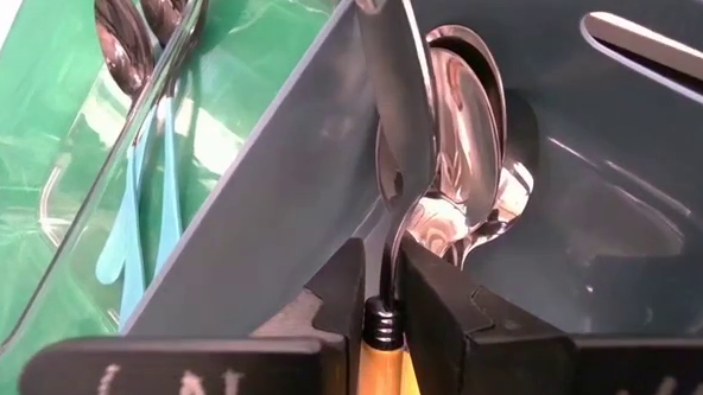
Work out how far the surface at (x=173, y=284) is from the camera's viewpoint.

12 cm.

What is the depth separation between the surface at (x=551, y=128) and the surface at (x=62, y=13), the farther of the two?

14 cm.

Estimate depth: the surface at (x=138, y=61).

22 cm.

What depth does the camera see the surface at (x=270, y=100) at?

21 cm.

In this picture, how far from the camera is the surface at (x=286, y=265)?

17 cm.

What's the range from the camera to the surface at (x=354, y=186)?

16 cm.

